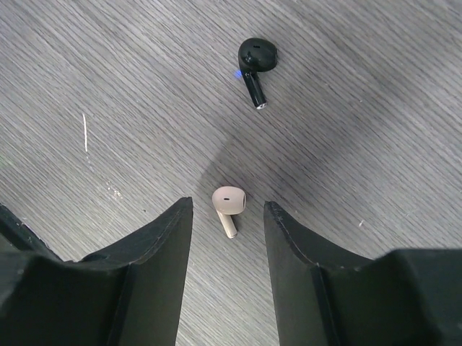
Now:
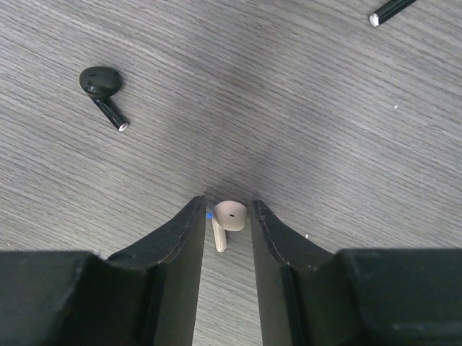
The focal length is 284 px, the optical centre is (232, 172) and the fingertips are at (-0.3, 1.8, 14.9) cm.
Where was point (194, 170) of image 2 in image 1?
[316, 169]
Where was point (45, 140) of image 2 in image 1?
[175, 97]
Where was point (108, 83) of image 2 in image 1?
[267, 59]
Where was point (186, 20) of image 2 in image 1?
[370, 14]
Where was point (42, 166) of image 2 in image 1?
[164, 120]
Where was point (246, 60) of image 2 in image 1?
[420, 73]
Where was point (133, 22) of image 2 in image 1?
[311, 2]
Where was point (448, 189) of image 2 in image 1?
out of view
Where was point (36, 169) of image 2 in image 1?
[157, 121]
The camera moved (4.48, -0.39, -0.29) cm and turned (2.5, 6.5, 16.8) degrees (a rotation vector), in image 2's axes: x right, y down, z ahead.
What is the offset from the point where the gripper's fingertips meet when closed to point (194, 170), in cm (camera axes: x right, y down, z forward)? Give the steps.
Match in image 1: (316, 169)
Lens distortion: small
With the camera's turn undone = (316, 169) rotated by (-2.5, -6.5, -16.8) degrees = (280, 162)
Disparity in x = 280 - 194 = 86 px
Pixels from centre = 280 - 232 = 48 px
Depth = (focal length · move right - pixels from centre · move ahead) / disparity = (284 · 4.48 - 48 · (-0.29)) / 86 = (1272.32 - (-13.92)) / 86 = 1286.24 / 86 = 15.0 cm
Right of the camera = (x - centre x) · depth / focal length = (194 - 232) · 15.0 / 284 = -2.0 cm
Down from the camera = (y - centre y) · depth / focal length = (170 - 172) · 15.0 / 284 = -0.1 cm
From the fingertips = (right, down, depth) - fingertips = (-2.0, -0.1, 15.0) - (-0.3, 1.8, 14.9) = (-1.7, -1.9, 0.1) cm
Between the fingers? maybe
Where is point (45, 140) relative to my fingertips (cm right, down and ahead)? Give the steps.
Match in image 1: (175, 97)
Lens distortion: small
With the camera's turn undone = (175, 97) rotated by (-2.5, -6.5, -16.8) degrees = (124, 132)
Disparity in x = 124 - 45 = 79 px
Pixels from centre = 124 - 232 = -108 px
Depth = (focal length · move right - pixels from centre · move ahead) / disparity = (284 · 4.48 - (-108) · (-0.29)) / 79 = (1272.32 - 31.32) / 79 = 1241 / 79 = 15.7 cm
Right of the camera ≈ -10.5 cm
Down from the camera ≈ -1.8 cm
From the fingertips = (right, down, depth) - fingertips = (-10.5, -1.8, 15.7) - (-0.3, 1.8, 14.9) = (-10.2, -3.6, 0.8) cm
Between the fingers? no
